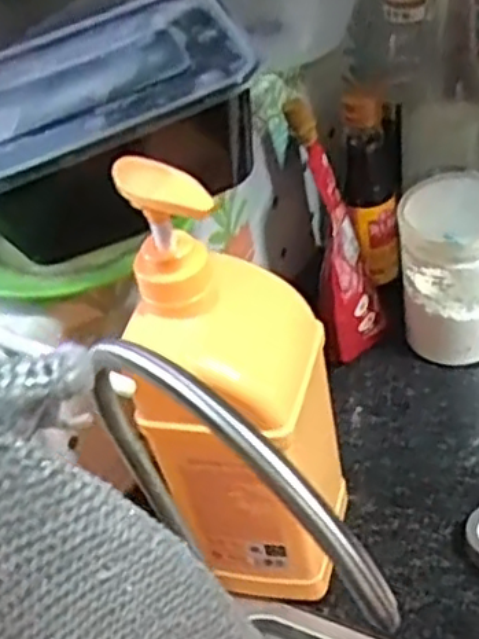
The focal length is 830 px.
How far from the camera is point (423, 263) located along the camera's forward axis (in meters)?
0.60

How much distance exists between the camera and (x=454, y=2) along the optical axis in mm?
613

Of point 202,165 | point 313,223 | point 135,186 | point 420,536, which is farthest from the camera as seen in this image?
point 313,223

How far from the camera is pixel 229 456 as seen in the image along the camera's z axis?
1.410 feet

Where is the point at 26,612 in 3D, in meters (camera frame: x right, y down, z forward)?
(-0.039, 0.054, 0.152)

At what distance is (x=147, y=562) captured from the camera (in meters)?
0.17

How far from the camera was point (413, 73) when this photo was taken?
689mm

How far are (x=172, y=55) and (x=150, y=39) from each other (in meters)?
0.03

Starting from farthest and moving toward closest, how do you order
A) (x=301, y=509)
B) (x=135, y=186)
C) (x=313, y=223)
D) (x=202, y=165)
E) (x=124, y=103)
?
(x=313, y=223)
(x=202, y=165)
(x=124, y=103)
(x=135, y=186)
(x=301, y=509)

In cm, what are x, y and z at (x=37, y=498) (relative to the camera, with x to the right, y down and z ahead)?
(-3.5, 3.2, 14.8)

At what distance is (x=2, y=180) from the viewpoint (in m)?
0.41

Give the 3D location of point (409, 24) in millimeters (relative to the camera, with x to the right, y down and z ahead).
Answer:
(127, -216, 637)

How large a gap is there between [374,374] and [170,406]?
269mm

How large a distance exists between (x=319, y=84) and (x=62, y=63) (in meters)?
0.28

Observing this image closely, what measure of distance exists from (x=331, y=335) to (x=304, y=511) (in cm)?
43.2

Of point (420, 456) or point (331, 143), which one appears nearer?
point (420, 456)

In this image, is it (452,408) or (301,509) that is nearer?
(301,509)

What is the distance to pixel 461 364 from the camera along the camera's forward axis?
64.6 cm

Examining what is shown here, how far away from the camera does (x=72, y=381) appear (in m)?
0.15

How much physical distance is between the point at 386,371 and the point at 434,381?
0.04 metres

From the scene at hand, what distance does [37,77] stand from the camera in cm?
46.1

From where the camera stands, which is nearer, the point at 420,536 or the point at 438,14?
the point at 420,536

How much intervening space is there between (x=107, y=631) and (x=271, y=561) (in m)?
0.33
